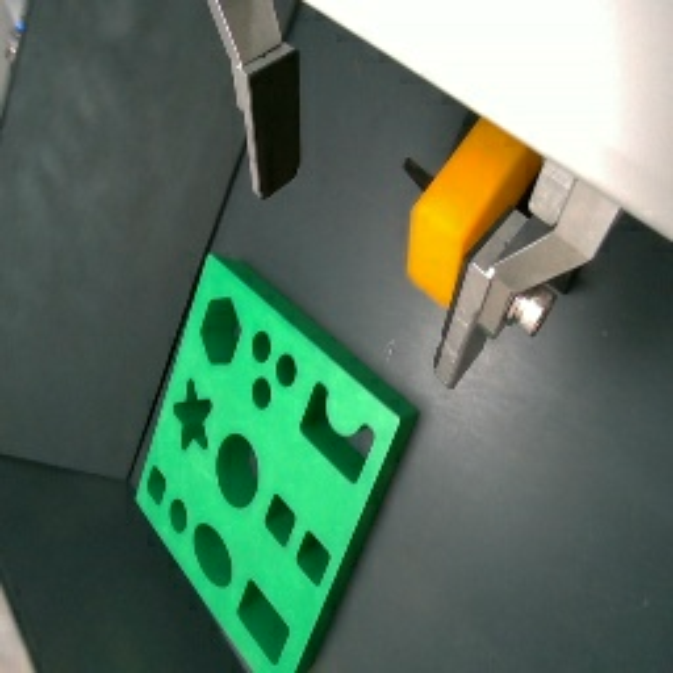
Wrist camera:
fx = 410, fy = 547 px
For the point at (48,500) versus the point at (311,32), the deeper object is the point at (48,500).
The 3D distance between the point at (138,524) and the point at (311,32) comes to 18.5 inches.
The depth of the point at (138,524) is 20.0 inches.
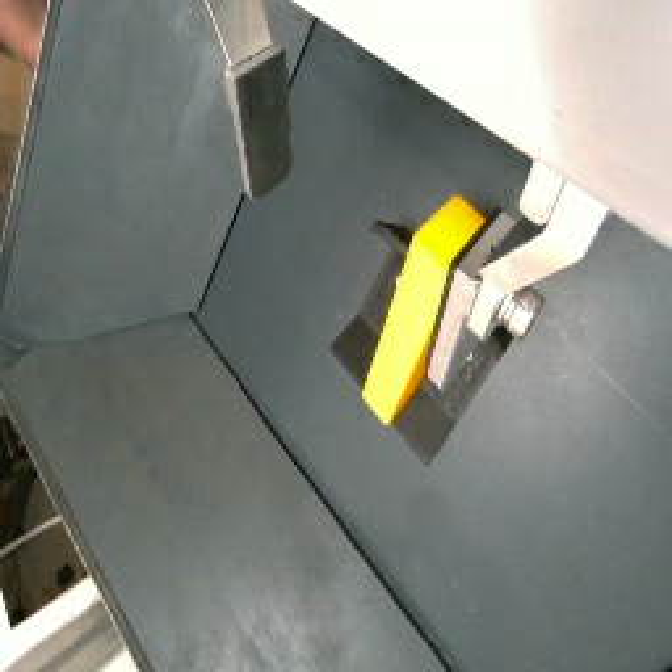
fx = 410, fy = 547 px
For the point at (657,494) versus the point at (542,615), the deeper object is the point at (542,615).
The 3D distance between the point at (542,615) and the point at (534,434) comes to 4.8 inches.
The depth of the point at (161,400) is 18.8 inches.
